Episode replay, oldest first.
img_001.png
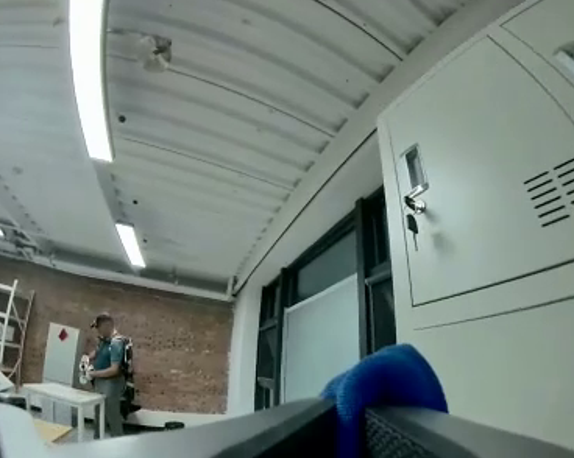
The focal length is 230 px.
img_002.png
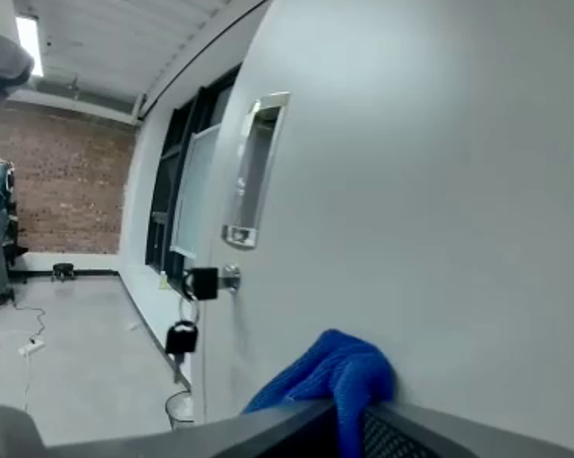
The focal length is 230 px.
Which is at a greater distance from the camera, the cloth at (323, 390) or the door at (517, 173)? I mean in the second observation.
the cloth
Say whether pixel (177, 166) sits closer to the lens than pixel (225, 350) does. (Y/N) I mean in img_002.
N
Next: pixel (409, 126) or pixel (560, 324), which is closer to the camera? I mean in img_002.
pixel (560, 324)
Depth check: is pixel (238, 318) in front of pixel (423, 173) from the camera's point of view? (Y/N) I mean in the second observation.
N
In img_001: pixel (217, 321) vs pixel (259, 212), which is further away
pixel (217, 321)
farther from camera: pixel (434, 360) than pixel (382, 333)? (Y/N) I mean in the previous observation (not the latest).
N
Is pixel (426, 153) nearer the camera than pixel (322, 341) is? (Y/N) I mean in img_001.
Y
